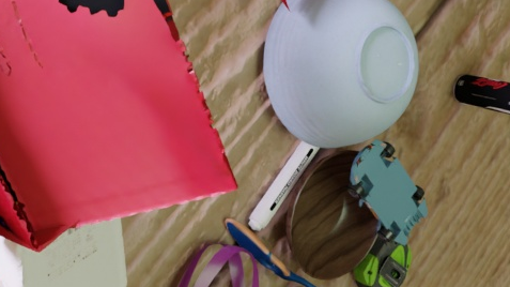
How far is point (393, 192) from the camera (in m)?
0.88
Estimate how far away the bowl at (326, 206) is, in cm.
89.3
